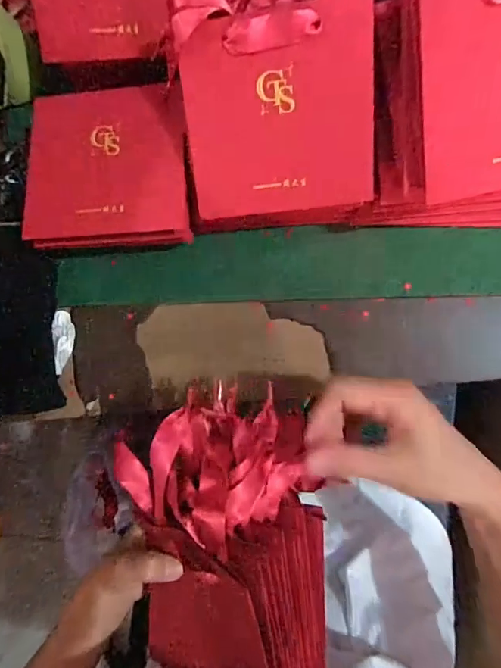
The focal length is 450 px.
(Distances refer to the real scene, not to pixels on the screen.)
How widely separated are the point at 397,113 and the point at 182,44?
0.544ft

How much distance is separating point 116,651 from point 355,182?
1.617 feet

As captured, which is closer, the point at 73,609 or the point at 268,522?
the point at 268,522

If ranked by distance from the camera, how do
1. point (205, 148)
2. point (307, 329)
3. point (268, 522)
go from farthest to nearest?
point (307, 329), point (205, 148), point (268, 522)

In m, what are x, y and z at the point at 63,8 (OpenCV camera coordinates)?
(-0.158, -0.274, 0.368)

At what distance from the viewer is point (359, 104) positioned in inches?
13.33

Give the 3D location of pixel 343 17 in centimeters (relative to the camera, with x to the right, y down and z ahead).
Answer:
(6.3, -21.9, 31.6)

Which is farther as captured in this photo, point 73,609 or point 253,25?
point 73,609

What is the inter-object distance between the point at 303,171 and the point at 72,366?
295 mm

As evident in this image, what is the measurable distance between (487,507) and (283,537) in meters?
0.137

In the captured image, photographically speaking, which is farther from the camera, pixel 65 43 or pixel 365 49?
pixel 65 43

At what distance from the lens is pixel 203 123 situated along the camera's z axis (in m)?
0.350

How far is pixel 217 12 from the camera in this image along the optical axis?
31.7 centimetres

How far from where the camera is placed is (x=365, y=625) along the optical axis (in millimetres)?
440

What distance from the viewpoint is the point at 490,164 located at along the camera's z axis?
0.337m

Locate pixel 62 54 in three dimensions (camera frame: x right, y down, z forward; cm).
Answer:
(-16.4, -24.4, 38.1)

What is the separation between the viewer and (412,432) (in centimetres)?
30.5

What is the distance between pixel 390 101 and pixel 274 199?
0.357 feet

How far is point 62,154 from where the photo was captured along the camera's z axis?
376mm

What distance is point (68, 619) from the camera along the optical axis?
1.273ft

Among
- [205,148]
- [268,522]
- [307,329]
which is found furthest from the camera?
[307,329]

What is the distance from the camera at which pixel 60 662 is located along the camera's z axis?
14.56 inches

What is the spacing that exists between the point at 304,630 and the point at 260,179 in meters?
0.336
